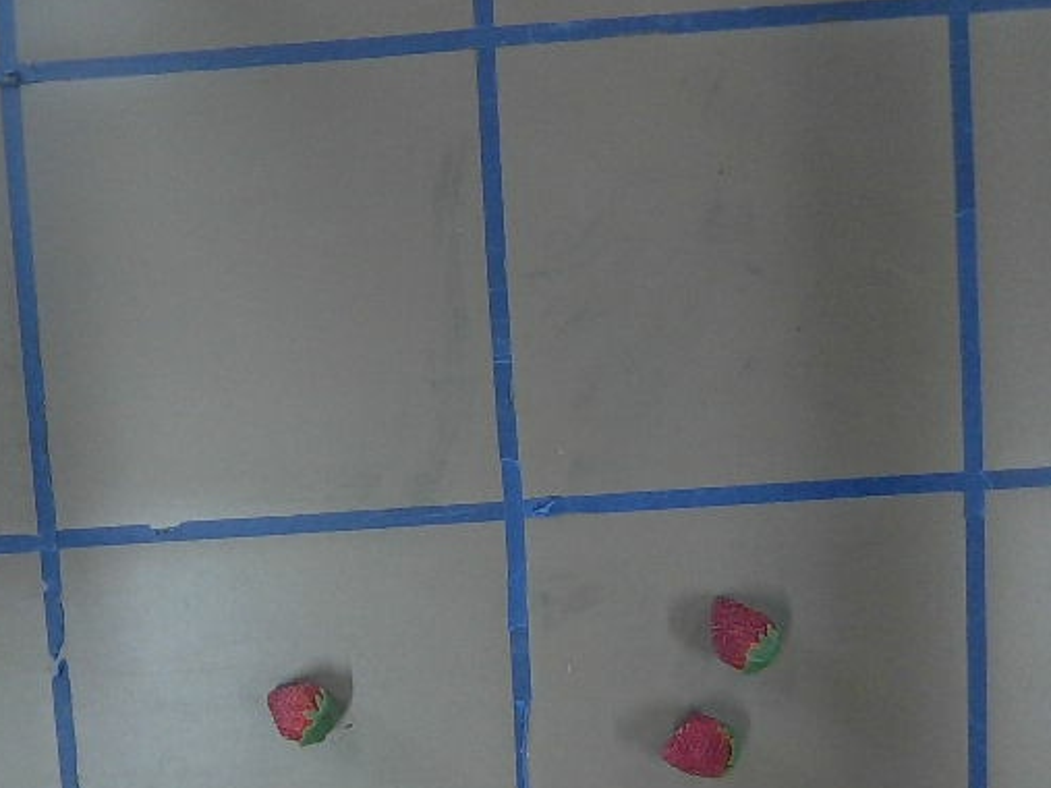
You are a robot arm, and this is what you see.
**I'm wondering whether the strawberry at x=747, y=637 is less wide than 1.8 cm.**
No

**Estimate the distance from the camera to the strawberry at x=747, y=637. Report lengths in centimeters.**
Maybe 47.2 cm.

